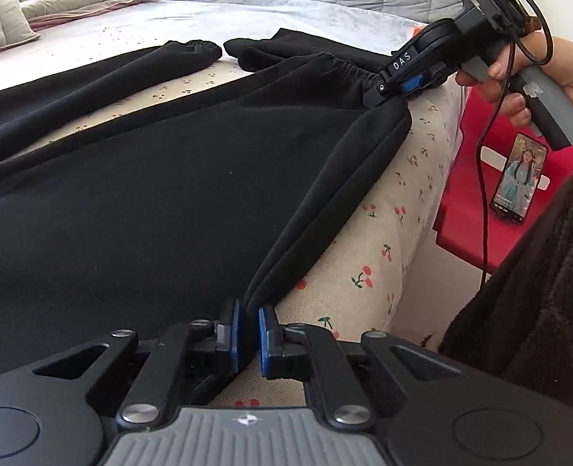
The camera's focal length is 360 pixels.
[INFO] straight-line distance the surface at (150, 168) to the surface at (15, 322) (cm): 12.7
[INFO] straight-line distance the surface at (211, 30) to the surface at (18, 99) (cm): 47.5
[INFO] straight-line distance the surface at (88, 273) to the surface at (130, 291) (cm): 2.5
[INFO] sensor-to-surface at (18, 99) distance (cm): 29.3
